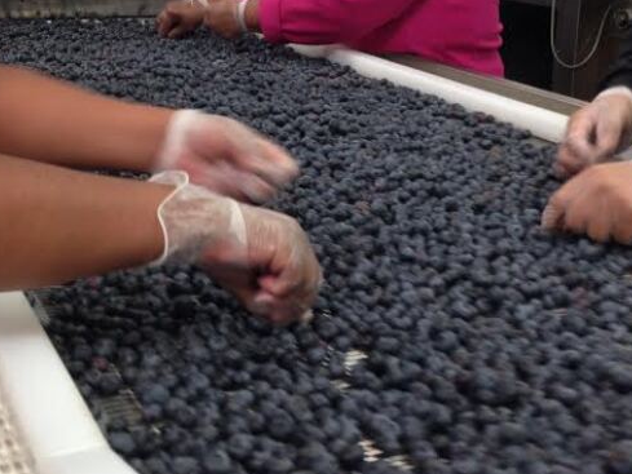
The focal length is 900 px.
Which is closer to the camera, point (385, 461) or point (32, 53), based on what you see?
point (385, 461)

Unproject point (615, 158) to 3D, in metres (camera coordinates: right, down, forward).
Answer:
(0.49, -0.13, 1.46)

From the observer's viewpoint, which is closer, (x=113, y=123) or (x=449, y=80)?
(x=113, y=123)

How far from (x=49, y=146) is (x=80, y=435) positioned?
0.68 meters

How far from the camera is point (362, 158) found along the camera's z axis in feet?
4.99

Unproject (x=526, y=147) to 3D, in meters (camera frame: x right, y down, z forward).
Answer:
(0.38, -0.16, 1.59)

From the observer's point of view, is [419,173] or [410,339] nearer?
[410,339]

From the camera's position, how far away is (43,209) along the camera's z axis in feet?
2.76

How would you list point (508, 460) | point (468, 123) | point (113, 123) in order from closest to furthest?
1. point (508, 460)
2. point (113, 123)
3. point (468, 123)

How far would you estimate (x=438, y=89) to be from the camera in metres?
1.95

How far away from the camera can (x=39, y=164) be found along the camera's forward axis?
0.88 m

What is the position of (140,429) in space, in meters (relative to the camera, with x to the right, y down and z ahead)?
(-0.15, 0.16, 0.79)

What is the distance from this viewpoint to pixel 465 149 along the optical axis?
1.58m

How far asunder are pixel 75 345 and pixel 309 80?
1292 millimetres

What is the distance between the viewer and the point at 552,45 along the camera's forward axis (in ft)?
11.2

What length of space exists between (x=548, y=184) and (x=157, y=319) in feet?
2.27

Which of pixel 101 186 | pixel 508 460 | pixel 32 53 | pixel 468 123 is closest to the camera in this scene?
pixel 508 460

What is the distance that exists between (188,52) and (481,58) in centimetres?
80

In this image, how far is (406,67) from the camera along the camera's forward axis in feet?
7.06

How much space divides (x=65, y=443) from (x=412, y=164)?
2.88 ft

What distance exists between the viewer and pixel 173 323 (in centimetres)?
99

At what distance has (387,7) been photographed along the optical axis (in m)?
2.22

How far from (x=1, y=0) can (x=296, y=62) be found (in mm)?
1282
